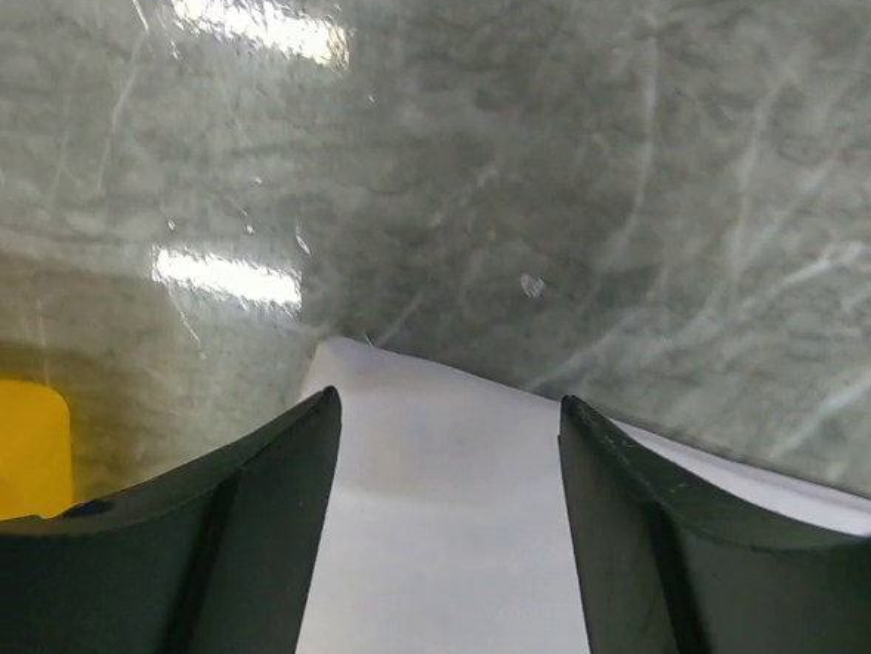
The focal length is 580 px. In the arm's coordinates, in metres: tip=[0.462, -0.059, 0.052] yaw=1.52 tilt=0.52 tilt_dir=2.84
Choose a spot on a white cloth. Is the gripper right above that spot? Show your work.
White cloth: pixel (445, 582)
Spot straight below the gripper: (436, 351)
Gap right in the image ≈ 0.002 m
Gap up in the image ≈ -0.101 m
Image right, in the arm's axes = (cos(yaw), sin(yaw)) = (cos(1.52), sin(1.52)) = (0.051, 0.999)
Image up, in the arm's axes = (-sin(yaw), cos(yaw)) = (-0.999, 0.051)
Move = gap right × image right + gap up × image up = 0.002 × (0.051, 0.999) + (-0.101) × (-0.999, 0.051) = (0.101, -0.003) m
New position = tip + move = (0.462, -0.059) + (0.101, -0.003) = (0.563, -0.062) m
Distance to move = √(0.101² + (-0.003)²) = 0.101 m
Lined up (within 0.02 m)? 0.101 ≥ 0.02, so no
